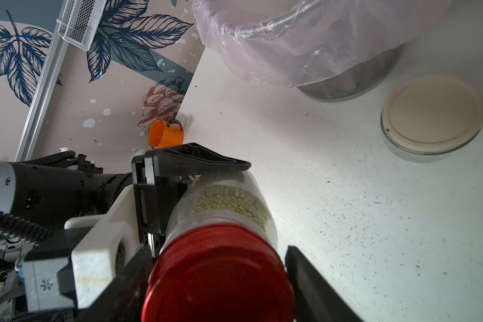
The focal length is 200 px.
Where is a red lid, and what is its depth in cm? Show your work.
Position in the image: (219, 277)
Opposite edges: (151, 273), (285, 273)
Span in the image = 285 - 151 = 134 px
Real span: about 5.0 cm
Distance from the camera = focal length * real span / span in the image = 200 * 5.0 / 134 = 7.5 cm
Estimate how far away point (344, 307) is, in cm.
6.1
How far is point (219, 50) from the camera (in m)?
0.270
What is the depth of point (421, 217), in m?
0.286
